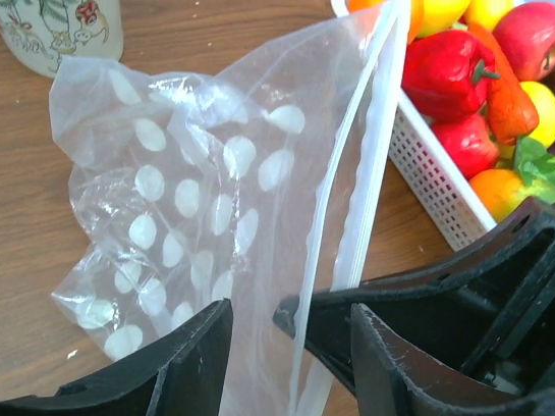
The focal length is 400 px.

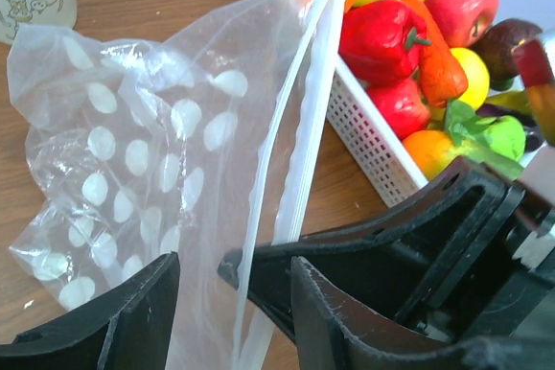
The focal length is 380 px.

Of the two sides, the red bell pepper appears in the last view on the right.
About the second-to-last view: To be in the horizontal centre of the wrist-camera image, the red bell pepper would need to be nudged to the left.
